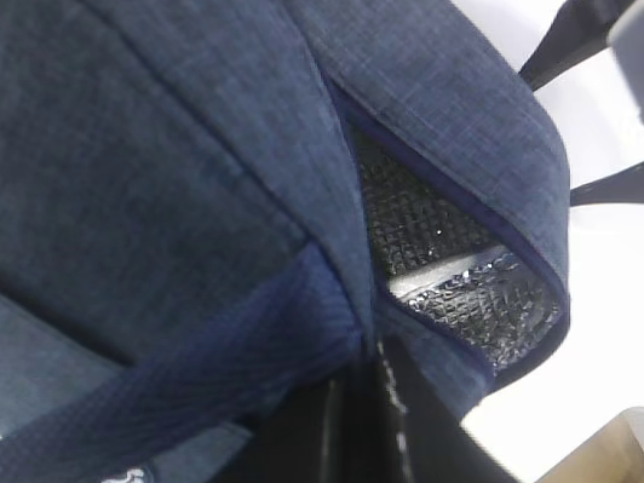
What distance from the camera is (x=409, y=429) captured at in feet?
0.294

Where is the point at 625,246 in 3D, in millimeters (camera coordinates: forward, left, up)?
(418, -216, -3)

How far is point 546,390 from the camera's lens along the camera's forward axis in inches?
13.89

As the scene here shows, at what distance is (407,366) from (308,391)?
20 mm

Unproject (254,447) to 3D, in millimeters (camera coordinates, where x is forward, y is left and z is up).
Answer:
(88, 10, -30)

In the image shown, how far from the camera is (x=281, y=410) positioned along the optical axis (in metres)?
0.098

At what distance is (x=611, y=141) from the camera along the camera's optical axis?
443mm

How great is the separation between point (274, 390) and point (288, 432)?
0.012 metres

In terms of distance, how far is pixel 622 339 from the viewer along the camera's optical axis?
1.289ft

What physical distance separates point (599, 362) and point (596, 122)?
0.181 meters

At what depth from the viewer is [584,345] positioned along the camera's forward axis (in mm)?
376

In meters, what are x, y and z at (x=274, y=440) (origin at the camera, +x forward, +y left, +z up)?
(0.086, 0.007, -0.028)

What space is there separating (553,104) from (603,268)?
123 mm

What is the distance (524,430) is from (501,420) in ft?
0.055

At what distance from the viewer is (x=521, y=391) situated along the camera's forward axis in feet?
1.132

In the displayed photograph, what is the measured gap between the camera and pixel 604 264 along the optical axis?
404mm

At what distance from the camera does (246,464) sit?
0.080 m
